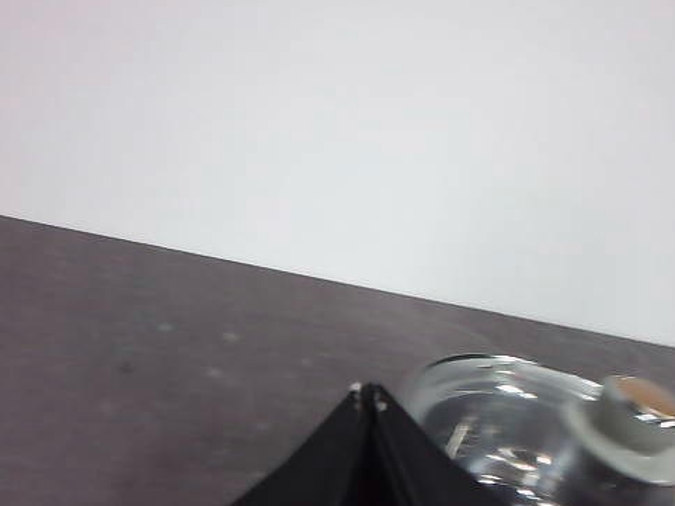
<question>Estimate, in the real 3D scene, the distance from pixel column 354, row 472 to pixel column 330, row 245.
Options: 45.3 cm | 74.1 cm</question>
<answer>74.1 cm</answer>
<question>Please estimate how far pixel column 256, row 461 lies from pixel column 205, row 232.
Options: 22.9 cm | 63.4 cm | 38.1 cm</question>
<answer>38.1 cm</answer>
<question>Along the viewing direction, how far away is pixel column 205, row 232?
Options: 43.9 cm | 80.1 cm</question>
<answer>80.1 cm</answer>
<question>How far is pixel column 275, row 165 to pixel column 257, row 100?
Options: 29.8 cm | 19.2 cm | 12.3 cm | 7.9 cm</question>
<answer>7.9 cm</answer>
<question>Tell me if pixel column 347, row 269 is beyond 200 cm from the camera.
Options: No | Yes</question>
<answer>No</answer>
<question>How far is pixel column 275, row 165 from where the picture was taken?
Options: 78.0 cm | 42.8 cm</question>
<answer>78.0 cm</answer>
